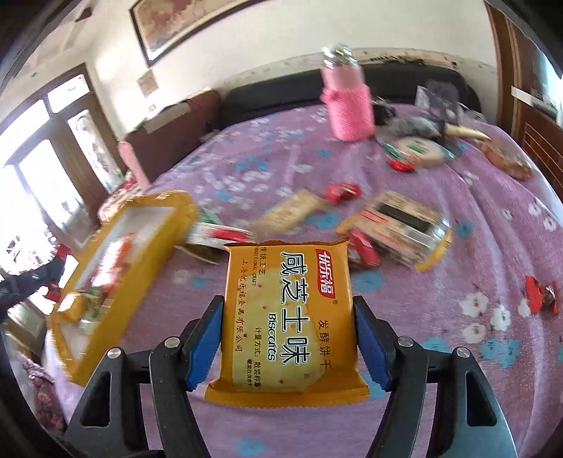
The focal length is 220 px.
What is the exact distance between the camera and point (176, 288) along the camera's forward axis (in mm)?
223

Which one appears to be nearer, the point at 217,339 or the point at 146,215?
the point at 217,339

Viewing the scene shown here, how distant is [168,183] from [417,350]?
52.9 centimetres

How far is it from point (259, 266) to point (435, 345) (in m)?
0.138

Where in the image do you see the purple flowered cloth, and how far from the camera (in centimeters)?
(457,246), 16.2 centimeters

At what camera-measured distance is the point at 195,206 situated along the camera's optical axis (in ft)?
1.011

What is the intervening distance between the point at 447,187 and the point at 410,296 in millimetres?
163

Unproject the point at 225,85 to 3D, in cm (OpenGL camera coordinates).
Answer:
(-54.2, 138.0, -149.2)

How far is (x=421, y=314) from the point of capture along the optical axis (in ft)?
0.453

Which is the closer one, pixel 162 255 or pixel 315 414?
pixel 315 414

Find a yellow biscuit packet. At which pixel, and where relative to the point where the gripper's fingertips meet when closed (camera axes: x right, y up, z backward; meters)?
[289,317], offset (0.000, 0.003, 0.035)

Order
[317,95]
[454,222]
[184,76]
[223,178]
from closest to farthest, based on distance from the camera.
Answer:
[454,222]
[223,178]
[317,95]
[184,76]

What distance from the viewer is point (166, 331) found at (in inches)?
7.28

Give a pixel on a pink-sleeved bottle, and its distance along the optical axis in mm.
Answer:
(347,102), 302 mm

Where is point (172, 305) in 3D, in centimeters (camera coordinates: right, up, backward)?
(-12.5, -6.9, -20.7)

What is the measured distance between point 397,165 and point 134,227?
466mm

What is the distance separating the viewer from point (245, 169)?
1.165 feet

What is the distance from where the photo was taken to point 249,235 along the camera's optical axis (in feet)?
0.784

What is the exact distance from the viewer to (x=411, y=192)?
0.740ft

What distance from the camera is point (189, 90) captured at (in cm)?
160.5
